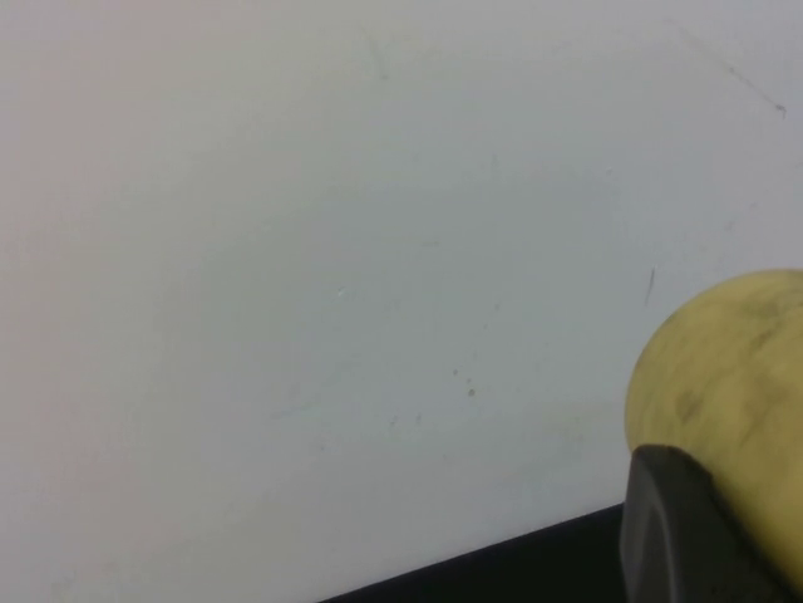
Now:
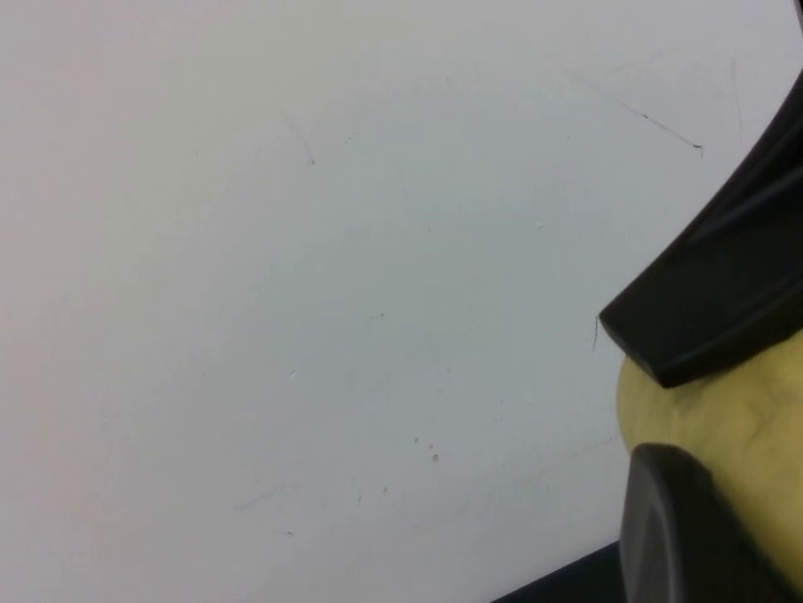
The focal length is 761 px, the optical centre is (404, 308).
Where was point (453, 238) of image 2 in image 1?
[518, 171]
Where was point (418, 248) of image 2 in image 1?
[481, 177]
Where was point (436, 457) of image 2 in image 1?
[472, 393]
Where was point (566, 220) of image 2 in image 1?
[636, 165]
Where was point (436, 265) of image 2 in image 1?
[496, 198]
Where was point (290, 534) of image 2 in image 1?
[322, 449]
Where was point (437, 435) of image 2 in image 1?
[476, 370]
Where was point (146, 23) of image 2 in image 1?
out of view
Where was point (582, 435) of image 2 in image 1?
[621, 388]
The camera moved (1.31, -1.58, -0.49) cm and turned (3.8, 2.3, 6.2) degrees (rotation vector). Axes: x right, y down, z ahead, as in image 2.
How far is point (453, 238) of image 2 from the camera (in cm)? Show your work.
In image 1: (518, 171)
Lens distortion: small
Without the rotation = (518, 171) rotated by (-3.8, -2.3, -6.2) degrees = (474, 213)
Disparity in y = 213 - 238 = -25 px
Pixels from centre = 213 - 308 = -95 px
Depth = (focal length * move down - pixels from centre * move ahead) / disparity = (761 * (-1.58) - (-95) * (-0.49)) / (-25) = (-1202.38 - 46.55) / (-25) = -1248.93 / (-25) = 50.0 cm
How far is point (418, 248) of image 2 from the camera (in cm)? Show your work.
In image 1: (481, 177)
Lens distortion: small
Without the rotation = (481, 177) rotated by (-3.8, -2.3, -6.2) degrees = (438, 223)
Disparity in y = 223 - 248 = -25 px
Pixels from centre = 223 - 308 = -85 px
Depth = (focal length * move down - pixels from centre * move ahead) / disparity = (761 * (-1.58) - (-85) * (-0.49)) / (-25) = (-1202.38 - 41.65) / (-25) = -1244.03 / (-25) = 49.8 cm
